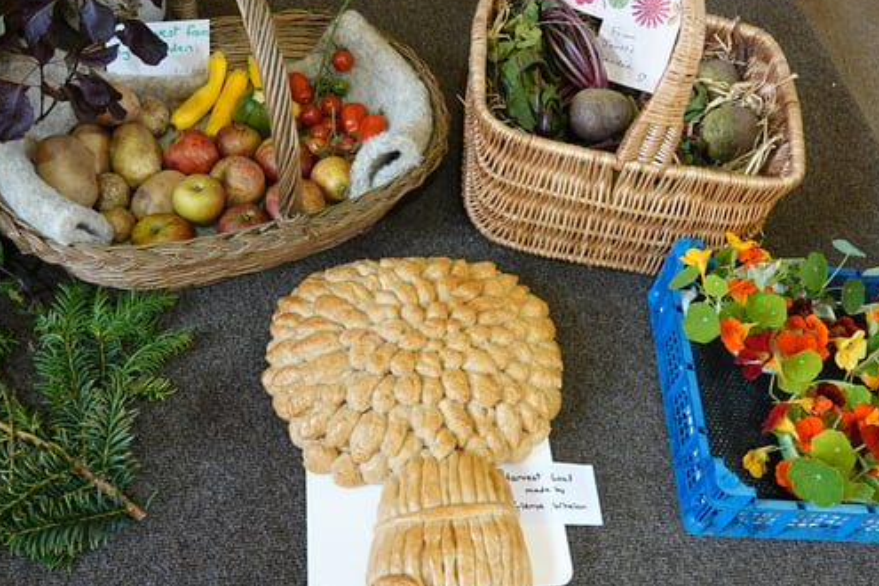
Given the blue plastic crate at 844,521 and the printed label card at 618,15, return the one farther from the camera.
printed label card
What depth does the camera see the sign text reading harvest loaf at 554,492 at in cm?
97.1
